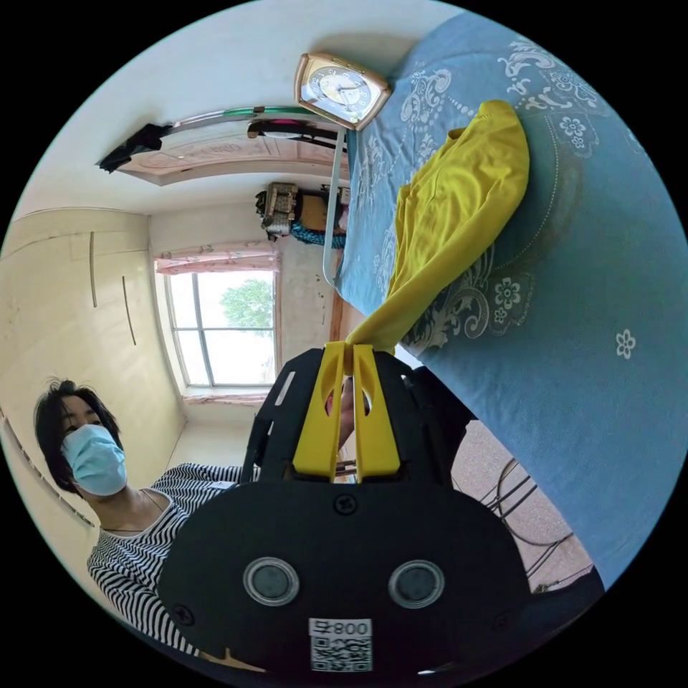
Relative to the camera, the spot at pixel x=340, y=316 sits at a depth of 458 cm.
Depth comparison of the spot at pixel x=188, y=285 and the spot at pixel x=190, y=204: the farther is the spot at pixel x=188, y=285.
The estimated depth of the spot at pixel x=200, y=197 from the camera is 250 cm.
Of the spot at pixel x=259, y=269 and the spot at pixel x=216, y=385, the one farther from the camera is the spot at pixel x=216, y=385.
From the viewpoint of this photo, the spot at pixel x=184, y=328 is 425 cm away.
